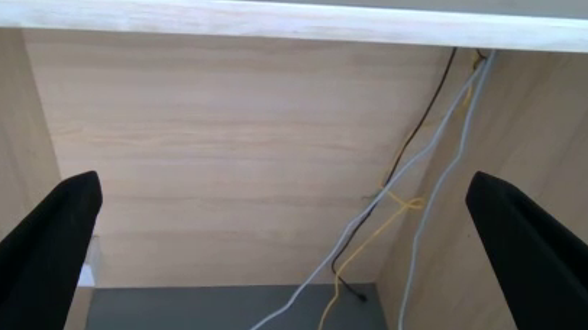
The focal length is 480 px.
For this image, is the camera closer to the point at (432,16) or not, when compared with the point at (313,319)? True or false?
True.

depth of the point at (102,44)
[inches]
Approximately 29.1 inches.

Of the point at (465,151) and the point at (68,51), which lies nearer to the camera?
The point at (68,51).

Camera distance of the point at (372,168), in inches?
Approximately 39.5 inches.

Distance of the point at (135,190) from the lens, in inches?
Approximately 36.8 inches.

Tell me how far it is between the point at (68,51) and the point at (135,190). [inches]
Approximately 11.9 inches.

